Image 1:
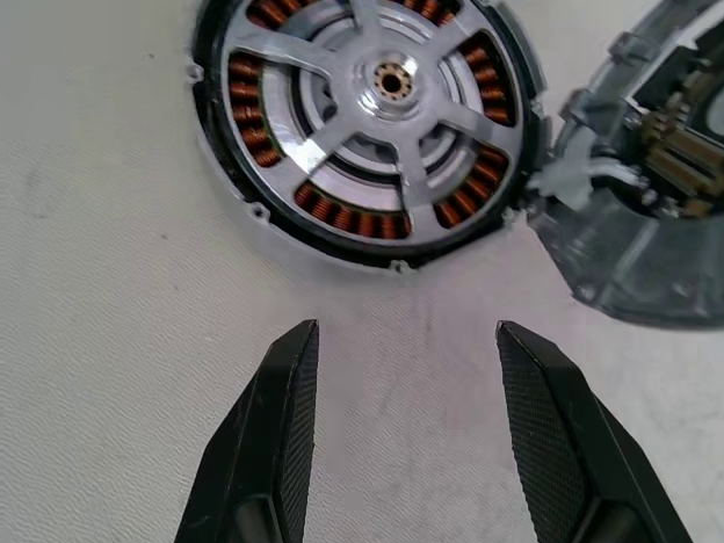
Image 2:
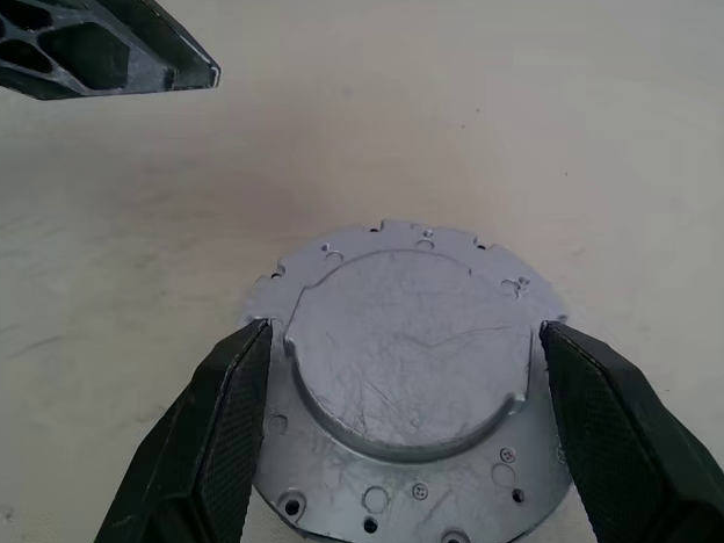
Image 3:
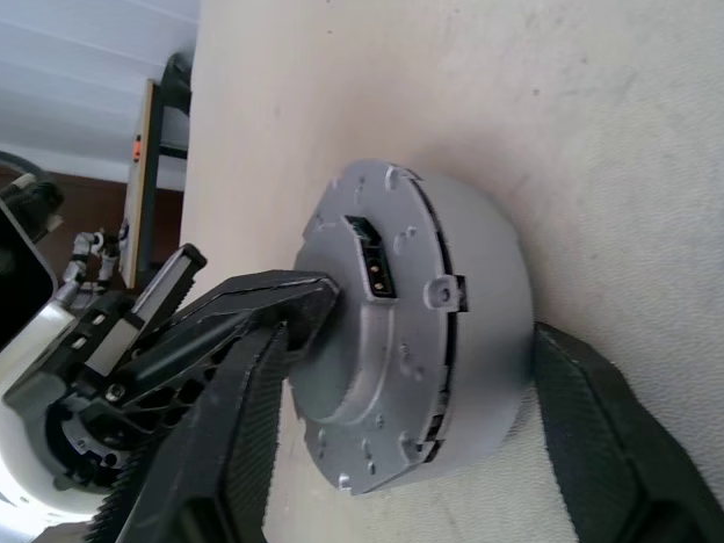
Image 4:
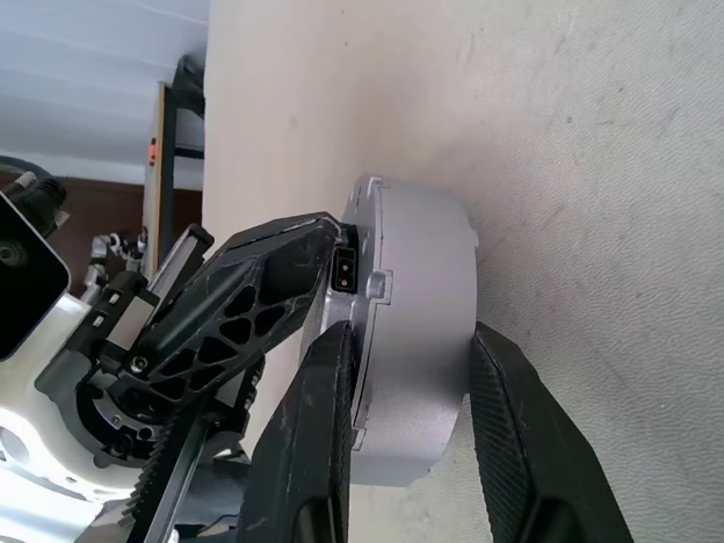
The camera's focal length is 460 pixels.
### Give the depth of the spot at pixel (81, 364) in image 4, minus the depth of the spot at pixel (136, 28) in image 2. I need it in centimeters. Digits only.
3.7

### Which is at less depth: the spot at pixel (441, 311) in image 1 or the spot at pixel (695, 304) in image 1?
spot at pixel (695, 304) in image 1

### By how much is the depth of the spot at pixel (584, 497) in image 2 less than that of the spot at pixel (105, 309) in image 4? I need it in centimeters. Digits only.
5.6

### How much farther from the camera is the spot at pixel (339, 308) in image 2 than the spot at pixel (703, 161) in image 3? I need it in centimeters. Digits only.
2.6

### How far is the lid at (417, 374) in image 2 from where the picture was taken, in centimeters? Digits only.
9.5

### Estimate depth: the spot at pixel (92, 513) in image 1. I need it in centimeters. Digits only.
9.9

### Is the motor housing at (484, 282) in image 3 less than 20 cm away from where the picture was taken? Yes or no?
Yes.

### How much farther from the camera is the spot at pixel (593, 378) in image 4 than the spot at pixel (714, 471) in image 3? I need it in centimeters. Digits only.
2.6

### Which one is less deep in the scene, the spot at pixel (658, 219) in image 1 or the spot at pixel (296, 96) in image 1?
spot at pixel (658, 219) in image 1

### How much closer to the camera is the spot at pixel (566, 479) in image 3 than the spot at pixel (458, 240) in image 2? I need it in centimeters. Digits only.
4.2

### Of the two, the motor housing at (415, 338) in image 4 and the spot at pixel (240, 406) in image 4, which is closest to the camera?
motor housing at (415, 338) in image 4

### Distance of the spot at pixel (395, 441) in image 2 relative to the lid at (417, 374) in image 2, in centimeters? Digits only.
1.5

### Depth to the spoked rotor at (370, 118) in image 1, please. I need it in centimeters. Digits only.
11.8

